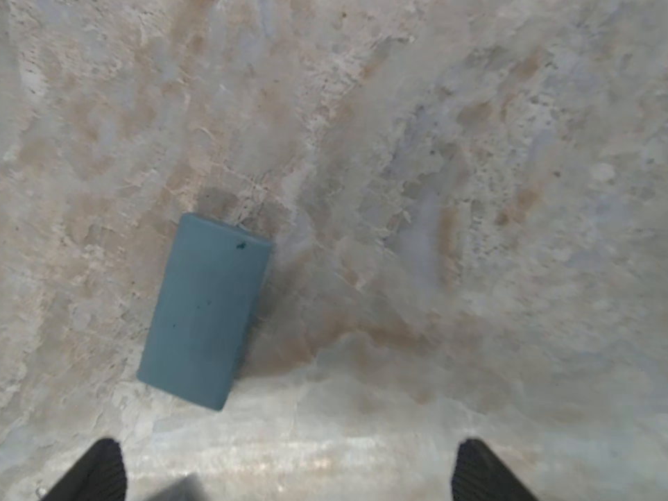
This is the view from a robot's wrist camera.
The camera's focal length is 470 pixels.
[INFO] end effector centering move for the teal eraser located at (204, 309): left: 2.4 centimeters, then up: 0.9 centimeters
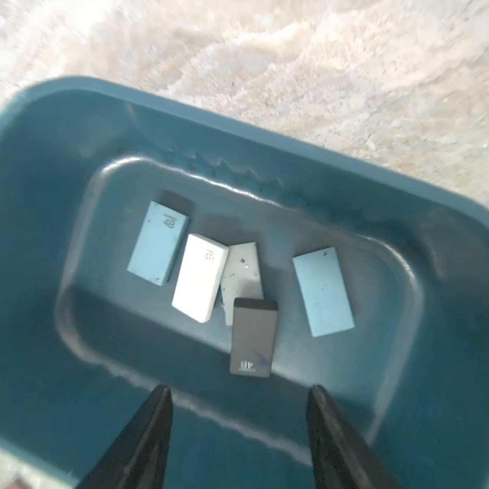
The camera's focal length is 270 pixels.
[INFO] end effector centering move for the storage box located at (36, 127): left: 10.1 centimeters, then up: 7.6 centimeters
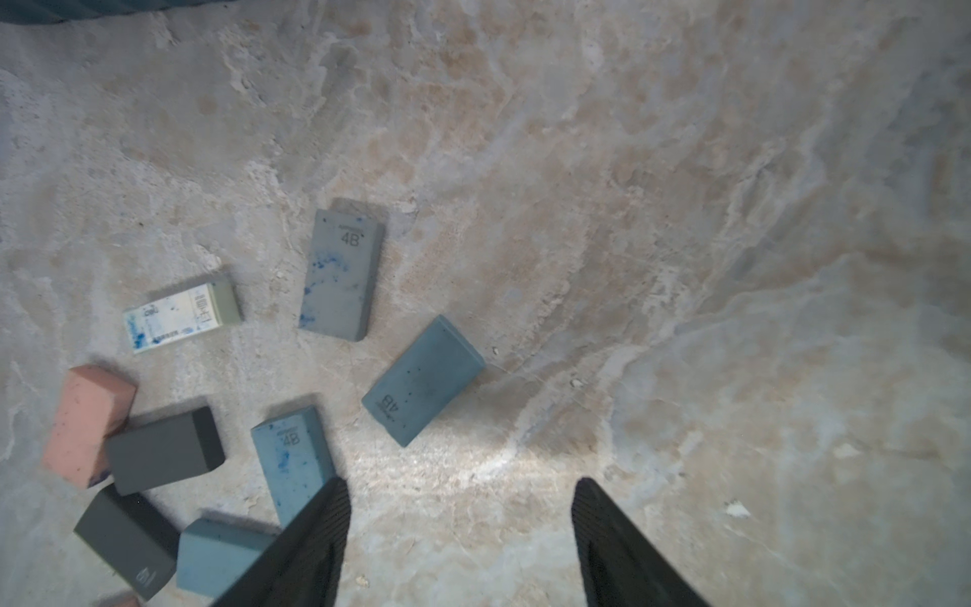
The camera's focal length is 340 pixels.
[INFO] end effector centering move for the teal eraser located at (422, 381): left: 1.7 centimeters, then up: 0.5 centimeters
